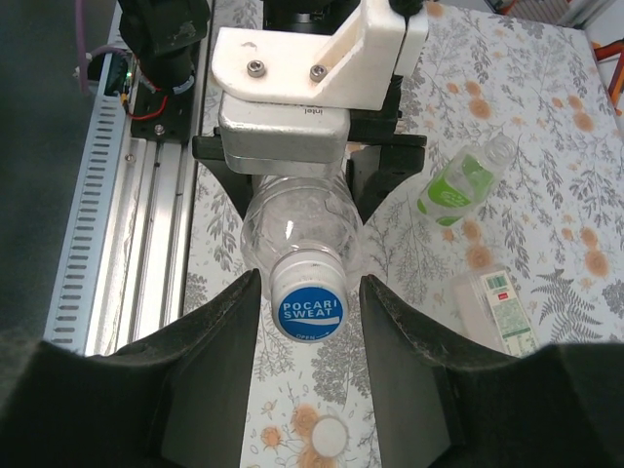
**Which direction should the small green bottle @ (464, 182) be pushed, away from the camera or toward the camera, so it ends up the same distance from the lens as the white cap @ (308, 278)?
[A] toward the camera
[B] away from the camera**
[A] toward the camera

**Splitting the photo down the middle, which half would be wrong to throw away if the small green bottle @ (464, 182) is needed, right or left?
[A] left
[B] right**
[B] right

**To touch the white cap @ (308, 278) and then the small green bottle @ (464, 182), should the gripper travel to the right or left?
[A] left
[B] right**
[B] right

